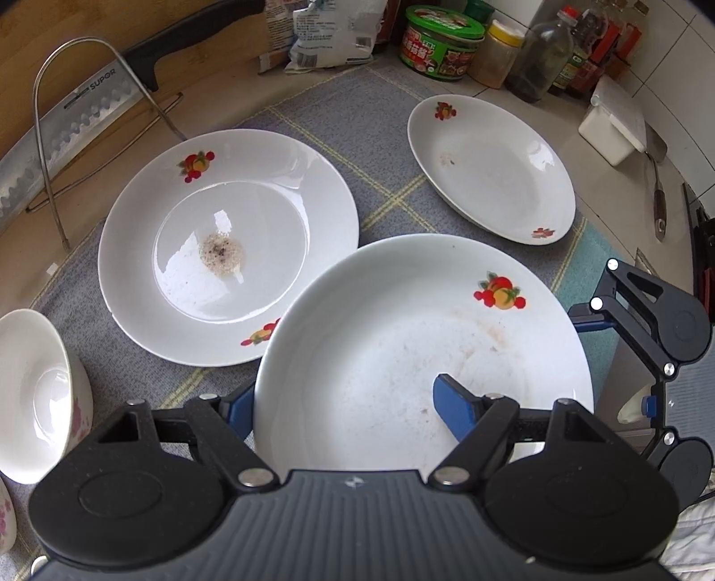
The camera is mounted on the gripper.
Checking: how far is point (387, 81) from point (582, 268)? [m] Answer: 0.298 metres.
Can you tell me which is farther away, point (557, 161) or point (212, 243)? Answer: Point (557, 161).
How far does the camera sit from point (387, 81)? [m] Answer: 0.326 metres.
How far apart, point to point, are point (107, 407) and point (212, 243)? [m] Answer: 0.139 metres.
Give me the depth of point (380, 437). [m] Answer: 0.146 metres.
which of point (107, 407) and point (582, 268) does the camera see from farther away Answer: Point (582, 268).
